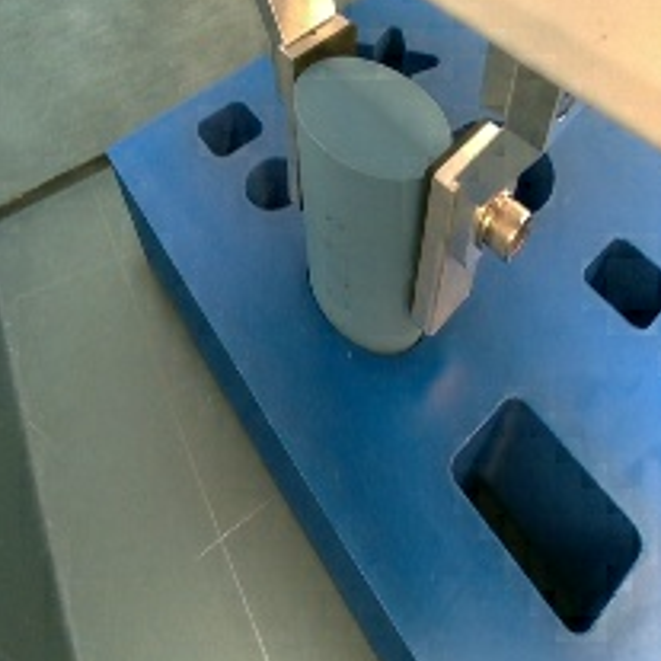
The spot at pixel <241, 403> lies at roughly 17.5 cm from the camera.
Ranking the spot at pixel <455, 327> and the spot at pixel <327, 253> by depth, the farther comes out as the spot at pixel <455, 327>.
The vector from the spot at pixel <39, 253> to the spot at pixel <455, 327> has a length of 20.6 cm.
Along the camera's viewing axis, the spot at pixel <320, 458> is 13.9 cm out.
Out of the spot at pixel <39, 253> and the spot at pixel <55, 550>, the one further from the camera is the spot at pixel <39, 253>.
